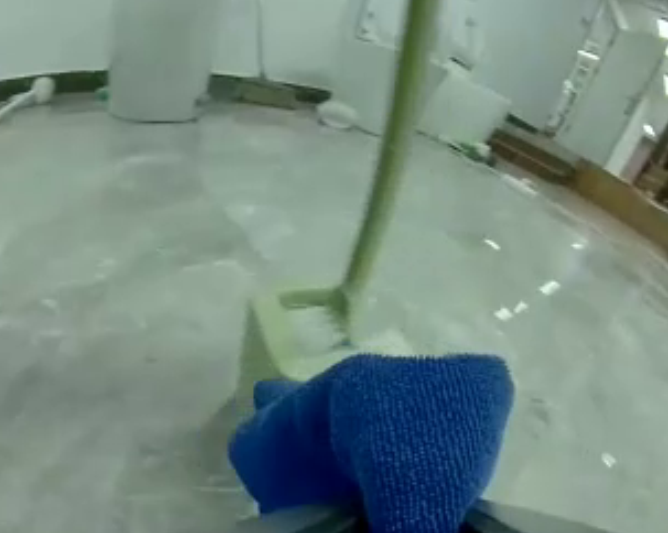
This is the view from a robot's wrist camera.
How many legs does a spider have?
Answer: A spider has eight legs.
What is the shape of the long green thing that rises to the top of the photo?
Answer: Long, thin and slightly curved
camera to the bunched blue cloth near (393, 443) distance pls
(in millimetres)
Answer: That's 78 millimetres.
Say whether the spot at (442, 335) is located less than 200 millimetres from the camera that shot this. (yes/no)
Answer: No
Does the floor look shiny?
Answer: Yes, the floor is shiny and shows bright reflections.
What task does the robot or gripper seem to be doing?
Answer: Wiping or cleaning with a cloth
